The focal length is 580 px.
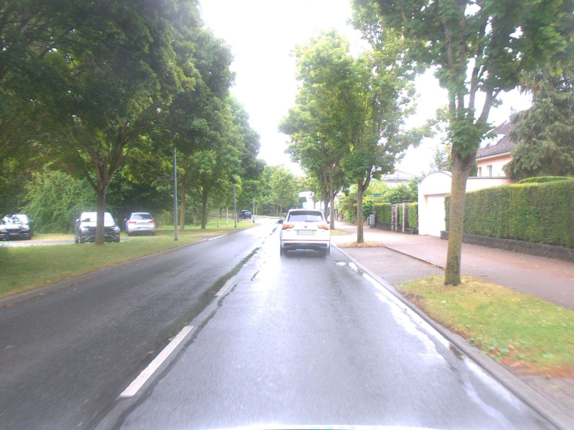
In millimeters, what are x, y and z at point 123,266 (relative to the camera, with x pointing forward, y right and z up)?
(15676, -4370, -1305)

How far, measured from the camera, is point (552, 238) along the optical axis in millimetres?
16866

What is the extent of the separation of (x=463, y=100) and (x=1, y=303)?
848 centimetres

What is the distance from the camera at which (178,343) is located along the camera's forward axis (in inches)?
274

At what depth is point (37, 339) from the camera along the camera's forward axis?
7187mm

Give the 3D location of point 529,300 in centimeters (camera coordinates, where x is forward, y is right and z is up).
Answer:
(887, 376, -126)

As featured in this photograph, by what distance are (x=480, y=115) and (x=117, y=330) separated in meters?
7.32

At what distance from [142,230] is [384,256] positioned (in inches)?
869

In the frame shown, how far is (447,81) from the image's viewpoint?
37.4ft

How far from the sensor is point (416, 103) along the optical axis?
2431cm

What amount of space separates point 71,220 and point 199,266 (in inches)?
1121

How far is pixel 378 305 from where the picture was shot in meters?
9.84

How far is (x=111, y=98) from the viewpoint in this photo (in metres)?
16.9

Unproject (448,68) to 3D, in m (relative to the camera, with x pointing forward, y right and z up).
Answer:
(11.16, 3.14, 2.72)

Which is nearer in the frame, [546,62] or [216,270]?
[546,62]

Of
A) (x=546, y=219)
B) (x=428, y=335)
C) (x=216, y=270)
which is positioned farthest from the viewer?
(x=546, y=219)

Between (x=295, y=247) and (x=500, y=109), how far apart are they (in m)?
10.2

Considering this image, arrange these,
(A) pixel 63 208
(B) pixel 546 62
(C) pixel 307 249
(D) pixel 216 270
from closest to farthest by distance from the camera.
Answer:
1. (B) pixel 546 62
2. (D) pixel 216 270
3. (C) pixel 307 249
4. (A) pixel 63 208

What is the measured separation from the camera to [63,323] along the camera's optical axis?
319 inches

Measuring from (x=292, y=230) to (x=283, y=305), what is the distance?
10.3 m

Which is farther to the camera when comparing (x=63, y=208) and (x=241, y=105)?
(x=241, y=105)

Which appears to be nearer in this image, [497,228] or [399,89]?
[497,228]

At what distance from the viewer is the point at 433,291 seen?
10267 millimetres
